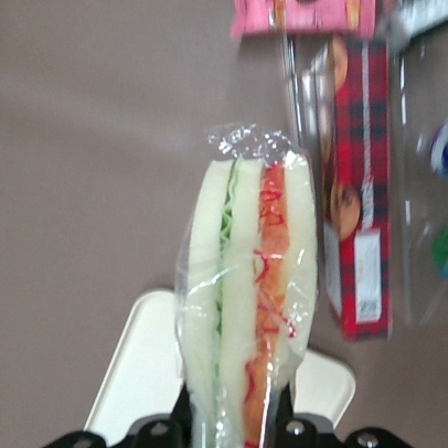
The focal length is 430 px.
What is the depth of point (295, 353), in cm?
13.3
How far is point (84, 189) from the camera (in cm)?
44.1
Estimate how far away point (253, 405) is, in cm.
12.2
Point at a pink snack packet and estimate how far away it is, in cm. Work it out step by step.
Pixel: (268, 4)
Endpoints: (235, 9), (374, 9)
Size in pixels = 374 - 235 = 139 px
Actual size ≈ 11.5 cm
Distance from the camera = focal length × actual size / size in pixels = 430 × 11.5 / 139 = 35.6 cm
